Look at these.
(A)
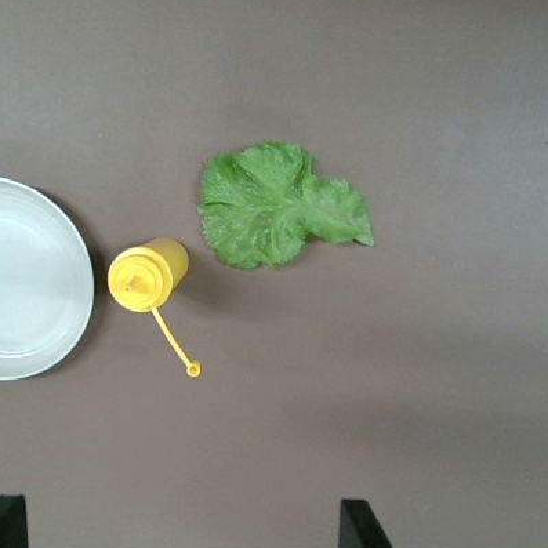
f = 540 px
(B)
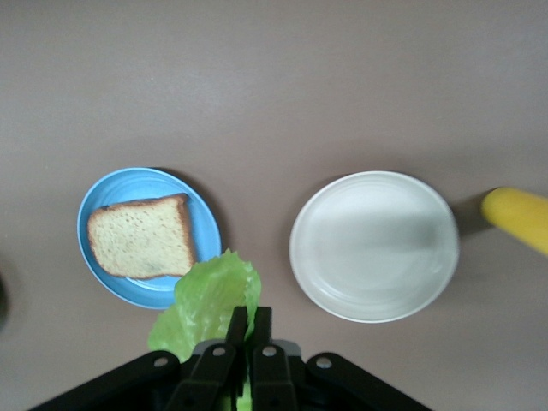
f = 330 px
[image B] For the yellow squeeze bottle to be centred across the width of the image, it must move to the left.
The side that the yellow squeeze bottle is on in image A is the left.
